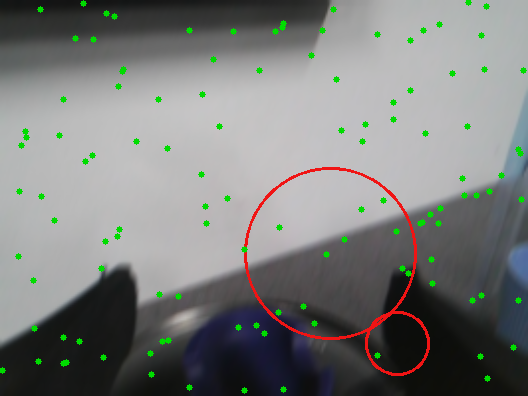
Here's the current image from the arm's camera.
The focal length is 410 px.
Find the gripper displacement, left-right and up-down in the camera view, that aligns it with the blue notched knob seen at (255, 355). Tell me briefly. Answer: Move 0.3 cm to the left and 6.1 cm down.
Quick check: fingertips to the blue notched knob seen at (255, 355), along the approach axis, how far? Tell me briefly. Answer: Roughly 4.3 cm.
